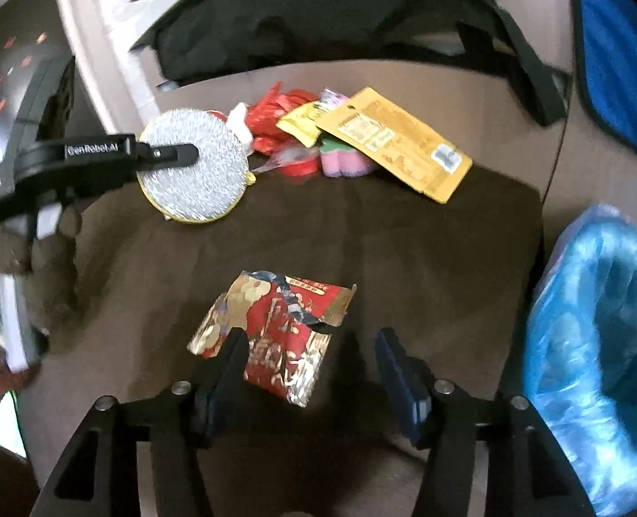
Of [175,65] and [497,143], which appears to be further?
[175,65]

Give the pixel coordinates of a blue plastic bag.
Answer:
(600,362)

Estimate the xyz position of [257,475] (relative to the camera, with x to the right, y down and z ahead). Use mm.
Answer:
(-29, 106, 102)

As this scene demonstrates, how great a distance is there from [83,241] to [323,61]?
16.20 inches

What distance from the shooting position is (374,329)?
149mm

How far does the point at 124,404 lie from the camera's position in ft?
0.203

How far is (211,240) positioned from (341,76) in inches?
9.50

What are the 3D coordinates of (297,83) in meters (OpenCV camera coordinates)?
(-0.027, -0.240, 0.322)

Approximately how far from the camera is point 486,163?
0.237 metres

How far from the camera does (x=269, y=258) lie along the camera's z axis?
0.199 m

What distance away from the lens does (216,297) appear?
0.182 m

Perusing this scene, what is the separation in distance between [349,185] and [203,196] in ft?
0.422

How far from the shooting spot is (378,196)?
0.753 feet

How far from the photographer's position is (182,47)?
0.367m

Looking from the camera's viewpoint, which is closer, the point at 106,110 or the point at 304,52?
the point at 304,52

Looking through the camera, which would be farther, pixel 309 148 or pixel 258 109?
pixel 258 109

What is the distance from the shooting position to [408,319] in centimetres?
14.9

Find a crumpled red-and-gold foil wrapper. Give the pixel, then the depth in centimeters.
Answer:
(277, 335), 14.0 centimeters

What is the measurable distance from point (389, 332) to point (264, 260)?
0.118m
